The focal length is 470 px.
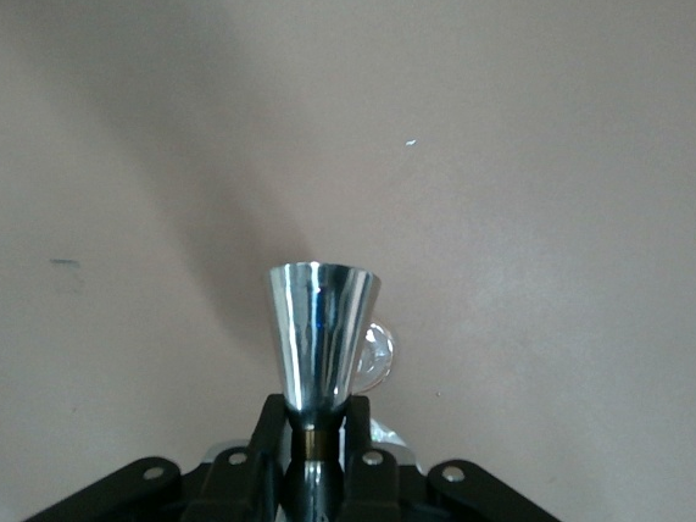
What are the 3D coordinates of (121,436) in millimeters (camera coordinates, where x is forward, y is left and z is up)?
(366, 177, -137)

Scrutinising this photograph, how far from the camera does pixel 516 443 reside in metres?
0.366

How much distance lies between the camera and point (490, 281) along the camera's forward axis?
324 mm

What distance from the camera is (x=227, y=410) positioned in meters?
0.358

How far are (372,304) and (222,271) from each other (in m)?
0.185

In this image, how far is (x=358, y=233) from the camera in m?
0.314

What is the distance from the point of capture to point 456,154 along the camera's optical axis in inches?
11.71

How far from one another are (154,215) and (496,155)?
22.5cm

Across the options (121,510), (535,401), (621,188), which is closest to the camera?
(121,510)

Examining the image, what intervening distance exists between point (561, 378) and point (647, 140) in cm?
17.3

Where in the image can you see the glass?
(377,357)

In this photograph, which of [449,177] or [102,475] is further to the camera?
[102,475]

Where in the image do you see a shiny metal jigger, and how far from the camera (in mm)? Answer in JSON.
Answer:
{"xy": [321, 339], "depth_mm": 149}

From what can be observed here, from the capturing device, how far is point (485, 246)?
316 mm

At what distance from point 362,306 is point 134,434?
0.296 m

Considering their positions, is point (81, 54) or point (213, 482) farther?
point (81, 54)

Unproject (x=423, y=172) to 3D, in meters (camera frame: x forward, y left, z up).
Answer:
(0.301, -0.048, 0.056)

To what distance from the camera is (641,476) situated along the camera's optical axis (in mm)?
376

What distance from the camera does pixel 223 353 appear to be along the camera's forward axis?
342 mm
